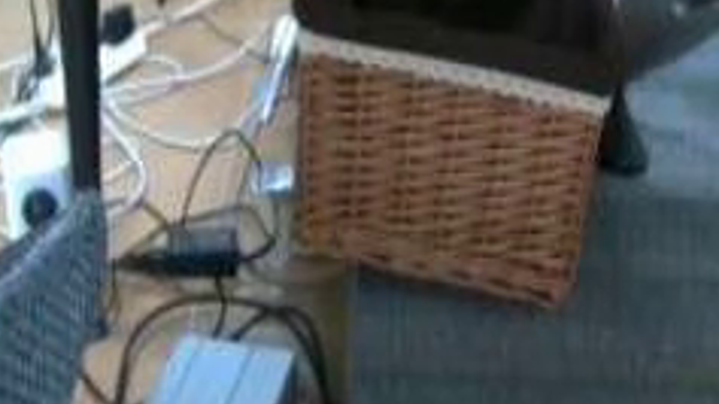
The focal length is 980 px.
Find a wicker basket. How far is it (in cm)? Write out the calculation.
Location: (444, 171)
Endpoints: (301, 143), (586, 201)
Apparent size = sqrt((586 - 301)^2 + (201 - 143)^2) = 291 px
Actual size: about 28.8 cm
Distance from the camera = focal length * actual size / apparent size = 980 * 28.8 / 291 = 97.0 cm
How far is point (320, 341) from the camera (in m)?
1.16
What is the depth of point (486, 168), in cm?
97.2
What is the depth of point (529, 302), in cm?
102.3
